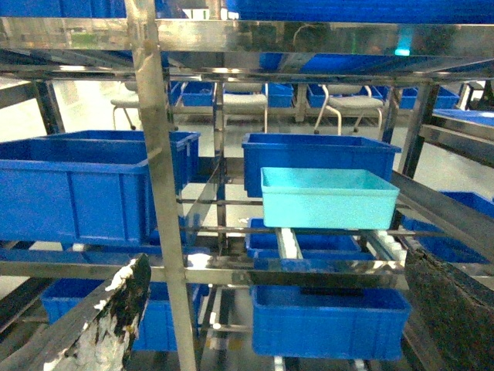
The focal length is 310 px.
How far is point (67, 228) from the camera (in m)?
0.622
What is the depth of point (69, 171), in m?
0.577
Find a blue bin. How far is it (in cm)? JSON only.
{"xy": [265, 150], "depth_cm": 93.5}
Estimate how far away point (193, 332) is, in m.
0.685
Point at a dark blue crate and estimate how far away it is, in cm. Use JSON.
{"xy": [299, 322], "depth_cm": 82.4}
